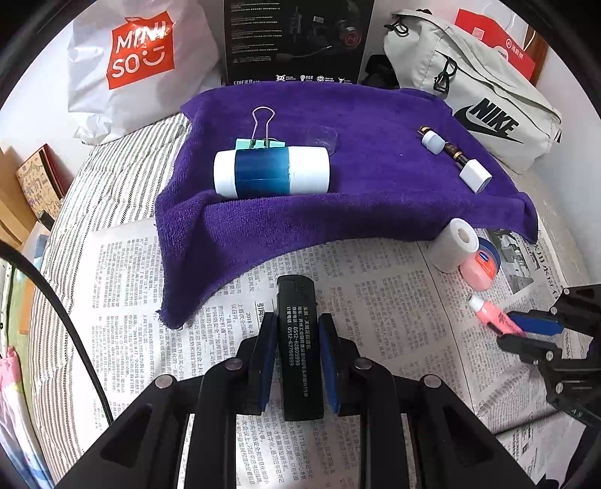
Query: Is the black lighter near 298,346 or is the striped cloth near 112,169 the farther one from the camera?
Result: striped cloth
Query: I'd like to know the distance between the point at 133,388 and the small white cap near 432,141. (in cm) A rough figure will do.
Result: 35
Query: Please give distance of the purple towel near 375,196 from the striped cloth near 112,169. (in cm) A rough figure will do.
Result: 28
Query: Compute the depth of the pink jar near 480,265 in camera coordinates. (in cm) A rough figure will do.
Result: 13
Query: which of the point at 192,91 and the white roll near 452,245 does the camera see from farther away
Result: point at 192,91
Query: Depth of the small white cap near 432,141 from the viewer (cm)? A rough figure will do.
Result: 20
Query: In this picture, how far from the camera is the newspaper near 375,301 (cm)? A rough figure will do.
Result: 14
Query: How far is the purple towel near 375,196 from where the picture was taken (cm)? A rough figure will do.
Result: 13
